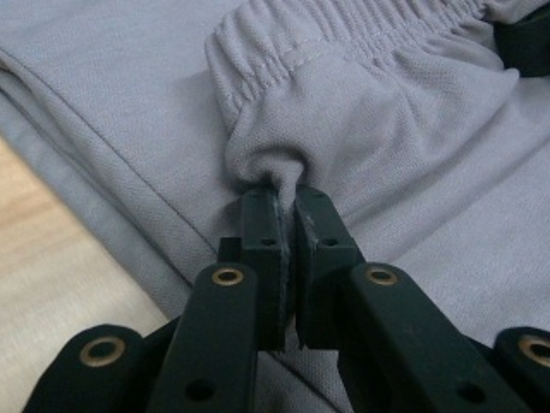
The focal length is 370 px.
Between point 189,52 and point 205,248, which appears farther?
point 189,52

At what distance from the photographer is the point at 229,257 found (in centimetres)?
8.0

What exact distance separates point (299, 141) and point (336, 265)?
0.035 metres

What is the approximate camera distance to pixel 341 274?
77 mm

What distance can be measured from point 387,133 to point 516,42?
0.232 feet

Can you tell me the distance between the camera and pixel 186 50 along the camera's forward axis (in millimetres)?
143

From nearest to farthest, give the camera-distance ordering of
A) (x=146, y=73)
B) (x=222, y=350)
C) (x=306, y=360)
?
(x=222, y=350)
(x=306, y=360)
(x=146, y=73)

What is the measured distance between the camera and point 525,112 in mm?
140

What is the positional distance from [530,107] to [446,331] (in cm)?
11.9

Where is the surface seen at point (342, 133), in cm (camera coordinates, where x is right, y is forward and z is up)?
(1.8, 9.9, 1.9)

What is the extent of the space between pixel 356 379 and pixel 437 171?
6.9cm

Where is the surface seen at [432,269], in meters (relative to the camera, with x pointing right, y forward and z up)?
(0.041, 0.102, -0.017)

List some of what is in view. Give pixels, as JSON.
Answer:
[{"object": "gathered waistband", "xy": [330, 43]}]

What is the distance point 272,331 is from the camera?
0.078 metres

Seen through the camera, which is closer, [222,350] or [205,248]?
[222,350]

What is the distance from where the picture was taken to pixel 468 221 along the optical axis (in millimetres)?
111

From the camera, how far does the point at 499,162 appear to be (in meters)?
0.123

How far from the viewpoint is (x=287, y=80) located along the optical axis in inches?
3.80
